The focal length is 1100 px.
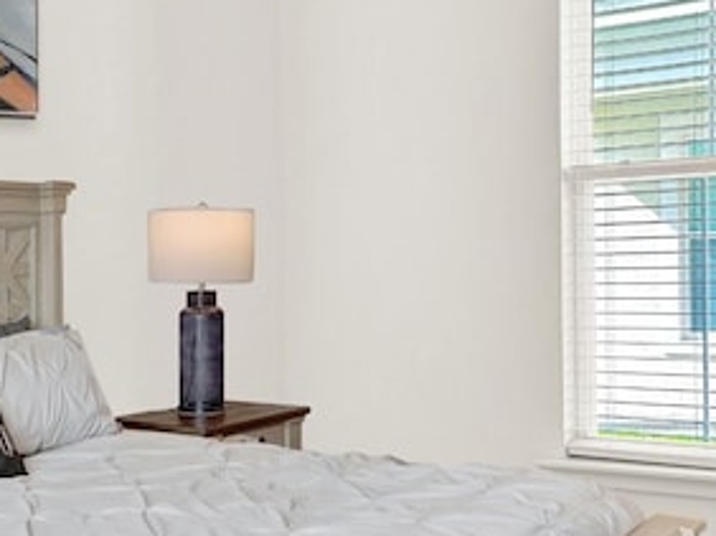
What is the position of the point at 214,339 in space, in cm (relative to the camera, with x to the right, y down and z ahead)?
(-45, 23, 358)

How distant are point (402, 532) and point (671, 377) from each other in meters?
1.70

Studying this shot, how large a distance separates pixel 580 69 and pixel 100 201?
1.63 meters

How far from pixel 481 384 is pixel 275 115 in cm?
133

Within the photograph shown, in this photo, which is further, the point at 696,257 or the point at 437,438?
the point at 437,438

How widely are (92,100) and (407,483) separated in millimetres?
1986

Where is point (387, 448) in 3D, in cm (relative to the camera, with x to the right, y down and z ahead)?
(11, 65, 398)

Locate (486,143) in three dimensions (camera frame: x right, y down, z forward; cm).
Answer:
(44, -42, 371)

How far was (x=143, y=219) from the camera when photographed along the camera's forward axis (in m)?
3.86

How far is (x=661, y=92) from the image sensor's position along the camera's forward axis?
3.33 meters

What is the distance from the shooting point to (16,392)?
2.83 metres

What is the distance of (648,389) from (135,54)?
6.70 feet

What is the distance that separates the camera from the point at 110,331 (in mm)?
3765

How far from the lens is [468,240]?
3.76 m

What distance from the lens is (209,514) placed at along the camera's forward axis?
2.07 meters

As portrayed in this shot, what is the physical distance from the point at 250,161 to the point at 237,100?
0.74ft

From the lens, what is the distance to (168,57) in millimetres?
3928

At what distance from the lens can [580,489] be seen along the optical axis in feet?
7.39

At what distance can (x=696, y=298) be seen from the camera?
324cm
